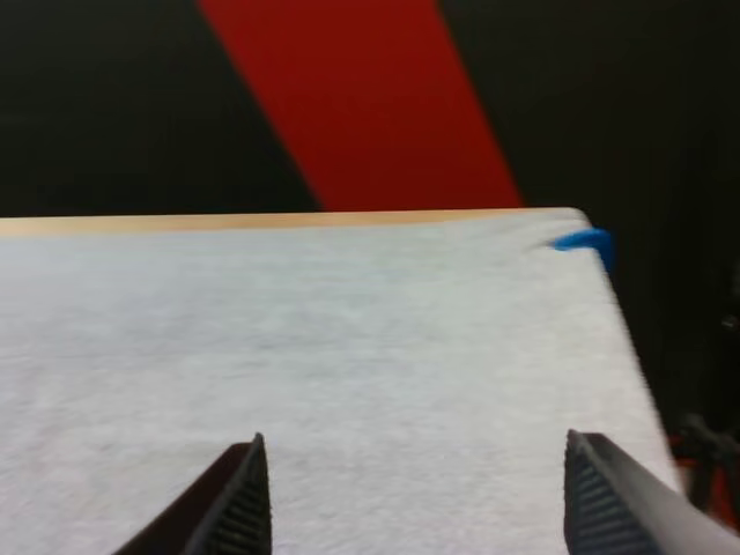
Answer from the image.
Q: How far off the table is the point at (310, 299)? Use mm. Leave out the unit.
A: 0
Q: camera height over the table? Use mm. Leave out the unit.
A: 369
